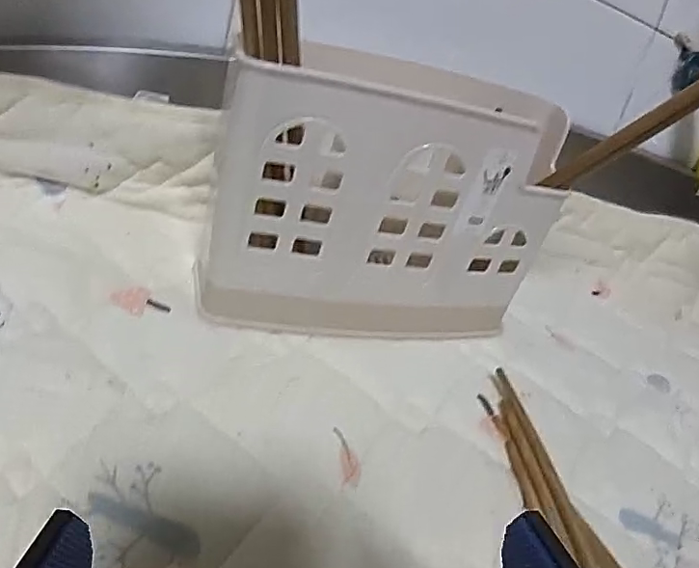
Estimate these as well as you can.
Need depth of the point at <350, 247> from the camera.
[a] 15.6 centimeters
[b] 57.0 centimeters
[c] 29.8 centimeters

c

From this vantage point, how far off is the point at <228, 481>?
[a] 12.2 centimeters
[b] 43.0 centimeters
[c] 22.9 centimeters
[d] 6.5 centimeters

c

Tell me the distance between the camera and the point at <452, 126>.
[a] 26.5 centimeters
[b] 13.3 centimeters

a

